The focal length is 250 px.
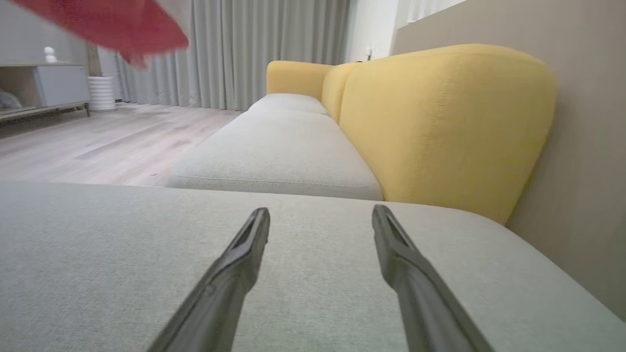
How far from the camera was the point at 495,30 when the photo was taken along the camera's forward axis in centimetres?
77.8

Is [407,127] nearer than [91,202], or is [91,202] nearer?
[91,202]

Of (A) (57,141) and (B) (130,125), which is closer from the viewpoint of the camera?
(A) (57,141)

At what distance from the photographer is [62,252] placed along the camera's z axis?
0.259 metres

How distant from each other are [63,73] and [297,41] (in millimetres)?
2487

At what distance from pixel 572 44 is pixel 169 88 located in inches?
156.75

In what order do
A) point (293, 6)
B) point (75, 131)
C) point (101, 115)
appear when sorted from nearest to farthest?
1. point (75, 131)
2. point (101, 115)
3. point (293, 6)

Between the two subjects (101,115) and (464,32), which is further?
(101,115)

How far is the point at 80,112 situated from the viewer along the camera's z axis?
2.708 m

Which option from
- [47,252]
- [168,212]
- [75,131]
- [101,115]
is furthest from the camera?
[101,115]

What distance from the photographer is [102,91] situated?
2765mm

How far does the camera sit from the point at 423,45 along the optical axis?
1259 millimetres

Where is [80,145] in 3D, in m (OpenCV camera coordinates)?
(-1.625, -0.216, 1.755)

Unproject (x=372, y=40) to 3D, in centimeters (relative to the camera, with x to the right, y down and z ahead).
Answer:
(49.0, -110.8, 213.9)

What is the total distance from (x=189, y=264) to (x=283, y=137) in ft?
2.131

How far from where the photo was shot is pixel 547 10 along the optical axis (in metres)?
0.601

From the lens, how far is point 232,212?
1.213 feet

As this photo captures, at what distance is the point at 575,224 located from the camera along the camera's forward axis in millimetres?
494

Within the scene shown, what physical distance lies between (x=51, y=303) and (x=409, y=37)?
1.706 m

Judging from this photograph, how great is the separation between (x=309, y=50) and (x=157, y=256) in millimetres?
3662

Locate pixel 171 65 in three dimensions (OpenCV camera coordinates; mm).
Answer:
(-1853, -1444, 3416)

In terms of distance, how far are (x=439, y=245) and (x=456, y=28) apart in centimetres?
100.6

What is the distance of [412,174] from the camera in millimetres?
598
